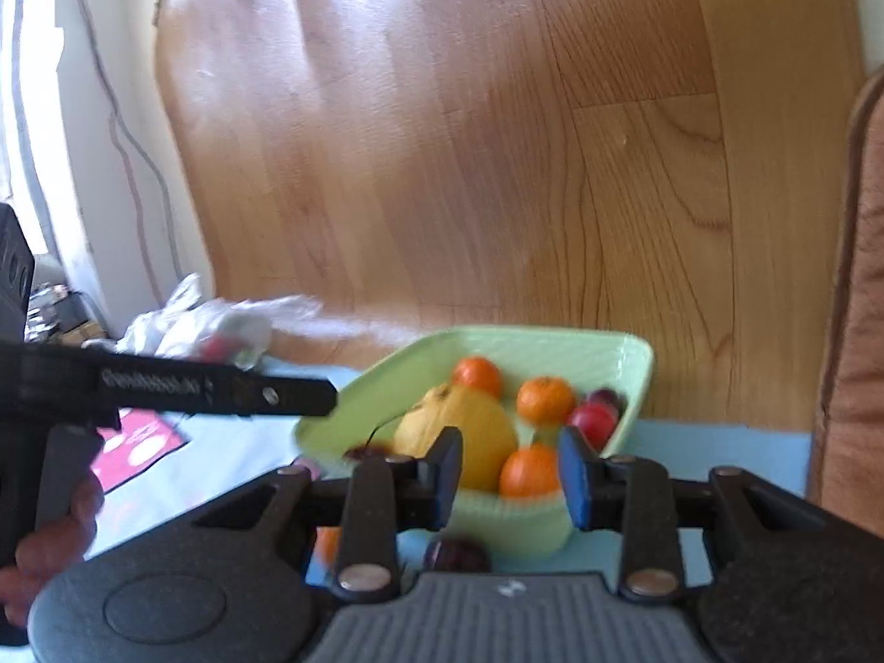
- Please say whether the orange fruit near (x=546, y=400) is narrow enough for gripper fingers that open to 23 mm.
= no
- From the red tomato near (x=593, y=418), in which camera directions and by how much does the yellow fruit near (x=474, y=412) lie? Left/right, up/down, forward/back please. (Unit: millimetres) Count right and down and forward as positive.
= -62, -9, -28
